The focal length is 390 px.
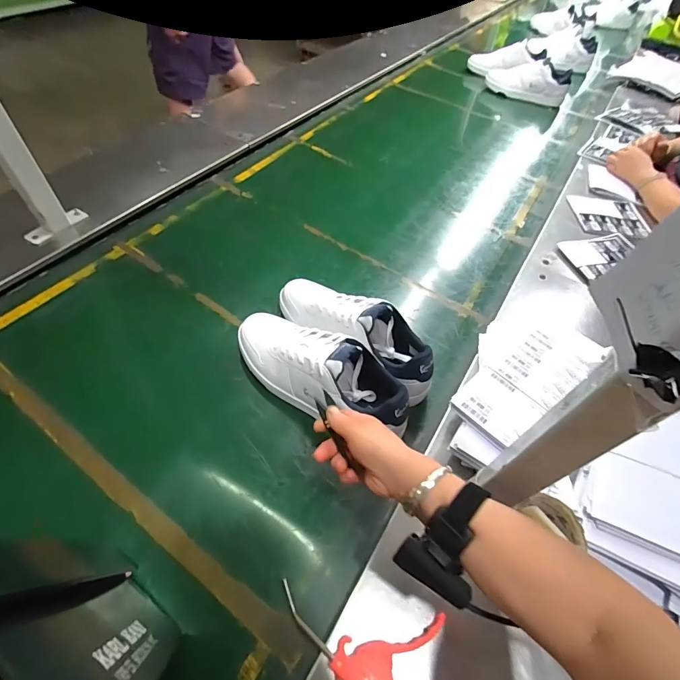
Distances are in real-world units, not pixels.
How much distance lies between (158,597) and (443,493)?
13.71 inches

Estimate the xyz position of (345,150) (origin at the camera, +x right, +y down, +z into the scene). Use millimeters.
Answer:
(14, -528, 1083)

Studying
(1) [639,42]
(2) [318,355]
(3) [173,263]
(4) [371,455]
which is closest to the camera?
(4) [371,455]

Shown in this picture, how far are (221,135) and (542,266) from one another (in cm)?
85.1

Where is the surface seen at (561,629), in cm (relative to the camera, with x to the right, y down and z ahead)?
(15.1, 19.6, 26.4)

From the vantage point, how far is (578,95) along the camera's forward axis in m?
1.511

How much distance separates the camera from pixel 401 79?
137.7 centimetres

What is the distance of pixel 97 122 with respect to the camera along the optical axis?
2.025 m

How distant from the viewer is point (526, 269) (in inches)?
31.96

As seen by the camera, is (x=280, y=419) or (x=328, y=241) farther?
(x=328, y=241)

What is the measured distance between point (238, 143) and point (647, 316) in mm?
1034

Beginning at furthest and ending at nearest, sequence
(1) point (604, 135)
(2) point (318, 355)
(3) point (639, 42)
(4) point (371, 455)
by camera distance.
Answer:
(3) point (639, 42), (1) point (604, 135), (2) point (318, 355), (4) point (371, 455)

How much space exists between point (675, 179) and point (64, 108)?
271.1cm

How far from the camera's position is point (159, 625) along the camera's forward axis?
422 millimetres

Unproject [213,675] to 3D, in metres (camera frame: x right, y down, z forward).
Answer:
(-0.132, 0.350, 0.405)

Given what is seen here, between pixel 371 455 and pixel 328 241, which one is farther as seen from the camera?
pixel 328 241

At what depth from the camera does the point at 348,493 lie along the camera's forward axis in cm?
52.1

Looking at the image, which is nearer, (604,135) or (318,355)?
(318,355)

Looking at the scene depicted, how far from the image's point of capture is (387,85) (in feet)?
4.438

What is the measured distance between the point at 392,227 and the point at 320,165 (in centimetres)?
27.9

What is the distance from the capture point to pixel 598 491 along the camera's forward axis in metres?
0.501

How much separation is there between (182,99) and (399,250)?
1559 mm

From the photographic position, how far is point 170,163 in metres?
0.921
